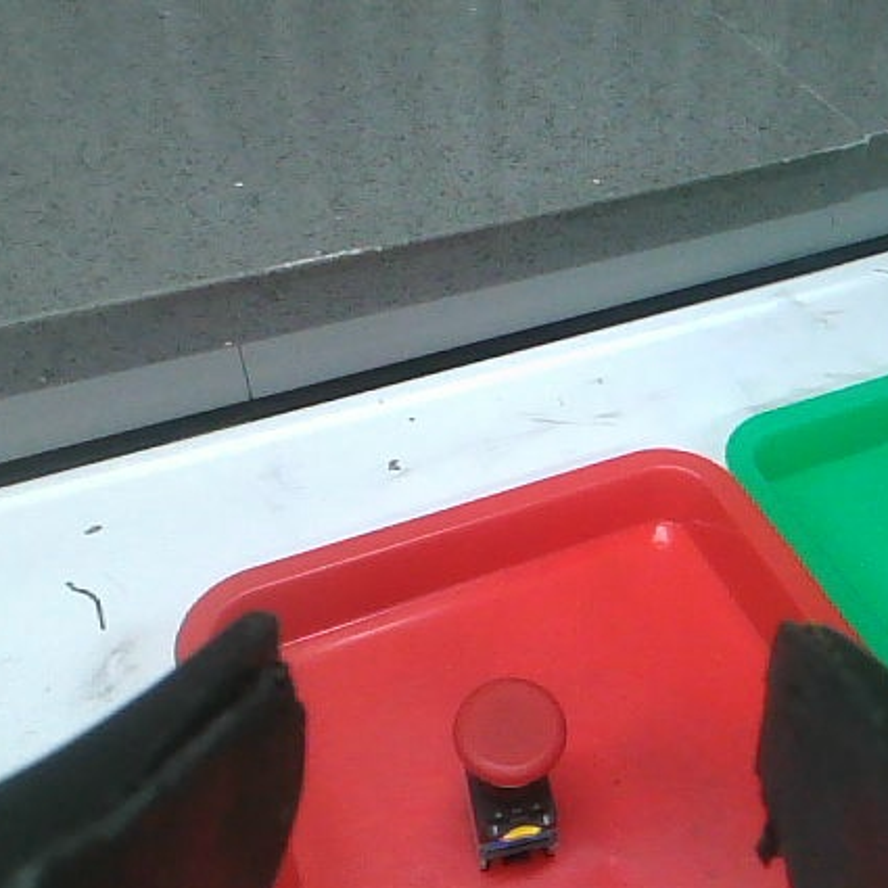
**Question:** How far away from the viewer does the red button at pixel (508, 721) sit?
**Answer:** Approximately 34.4 centimeters.

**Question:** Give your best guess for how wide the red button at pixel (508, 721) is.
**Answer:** Approximately 3.7 centimeters.

